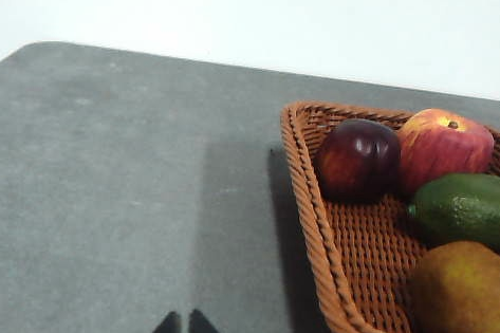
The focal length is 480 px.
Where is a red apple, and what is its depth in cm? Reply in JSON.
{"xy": [442, 141], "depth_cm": 35.5}
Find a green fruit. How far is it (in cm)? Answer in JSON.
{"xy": [458, 206], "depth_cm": 31.7}
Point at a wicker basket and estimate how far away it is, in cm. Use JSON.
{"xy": [364, 252], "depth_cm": 33.1}
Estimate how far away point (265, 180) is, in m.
0.42
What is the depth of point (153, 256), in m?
0.32
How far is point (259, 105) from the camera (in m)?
0.58
